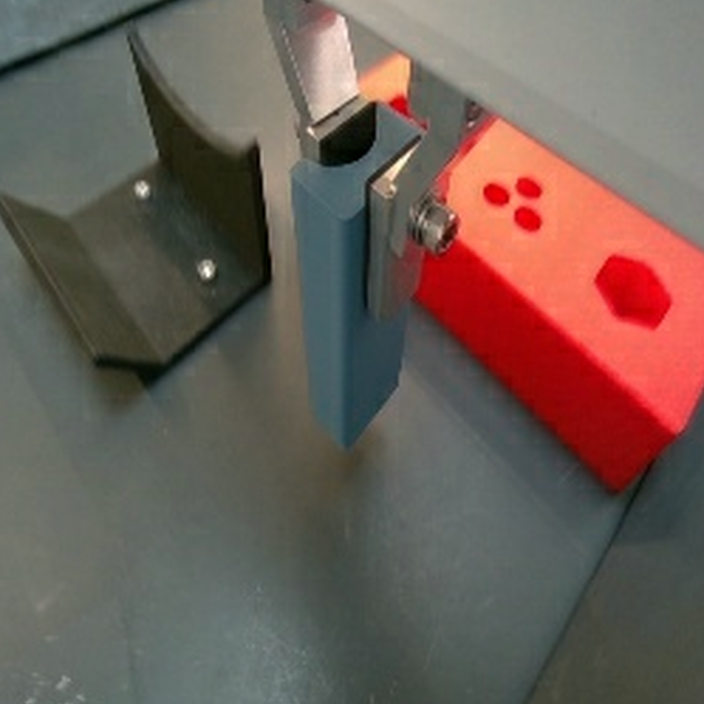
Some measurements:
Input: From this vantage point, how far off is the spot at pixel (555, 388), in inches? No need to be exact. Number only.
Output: 9
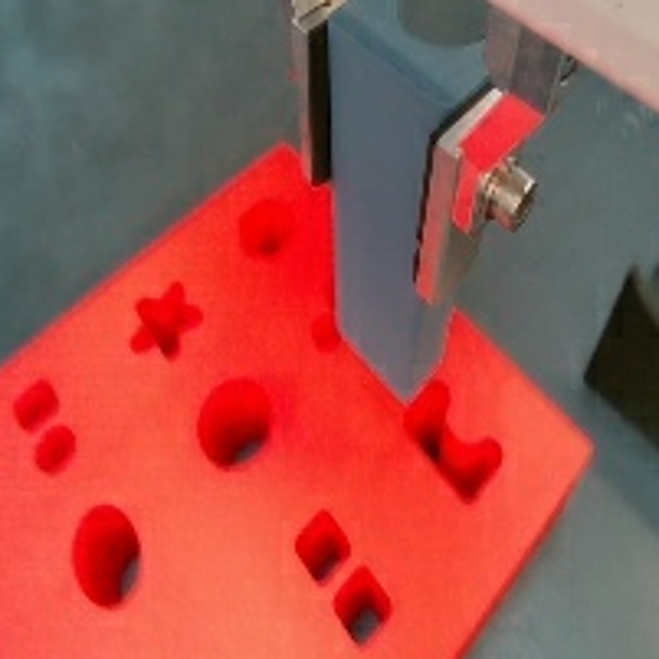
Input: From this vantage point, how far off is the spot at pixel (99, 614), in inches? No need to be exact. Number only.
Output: 8
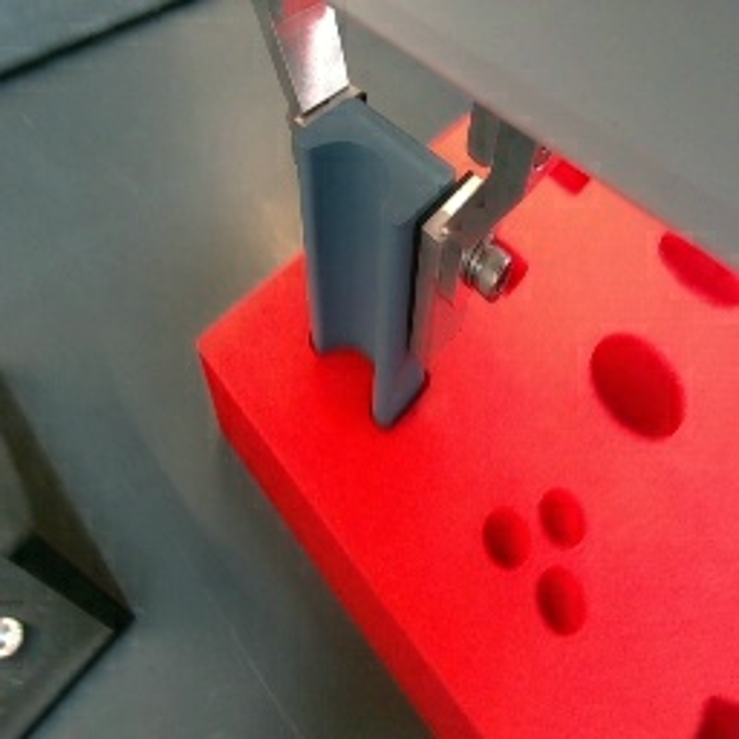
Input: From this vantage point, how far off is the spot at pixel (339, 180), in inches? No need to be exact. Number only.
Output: 5
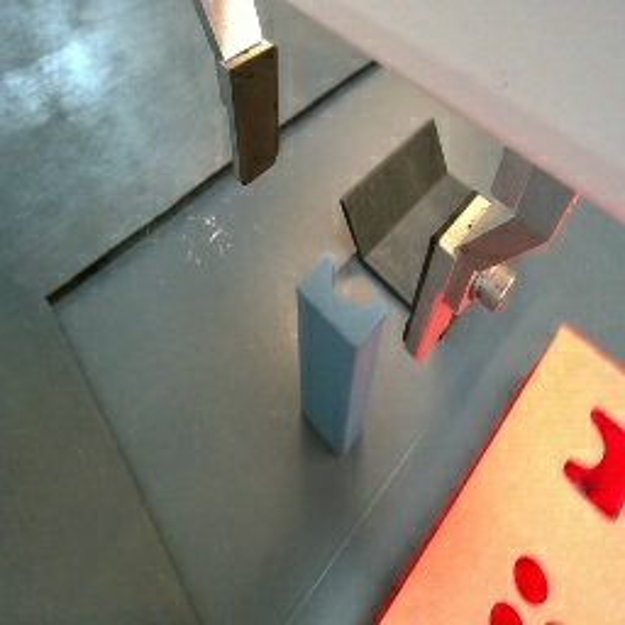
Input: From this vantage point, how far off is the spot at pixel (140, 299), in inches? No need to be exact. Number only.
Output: 12
